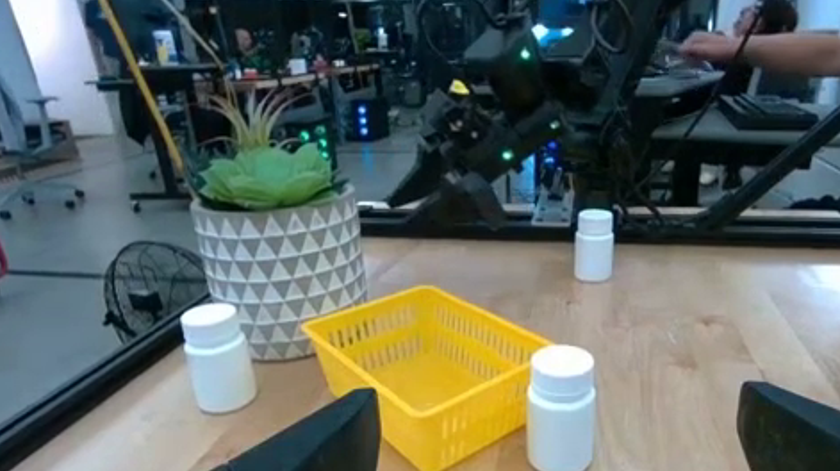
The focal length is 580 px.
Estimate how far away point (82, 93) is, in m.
4.23
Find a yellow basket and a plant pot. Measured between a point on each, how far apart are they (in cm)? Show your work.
Yellow basket: at (420, 347), depth ≈ 47.8 cm
Plant pot: at (280, 254), depth ≈ 43.7 cm
Offset in the image plane ≈ 12.4 cm
Depth offset = 47.8 - 43.7 = 4.1 cm
Total distance = sqrt(offset in the image plane^2 + depth offset^2) = sqrt(12.4^2 + 4.1^2) = 13.1 cm
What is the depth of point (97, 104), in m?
4.31
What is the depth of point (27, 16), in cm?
391.5
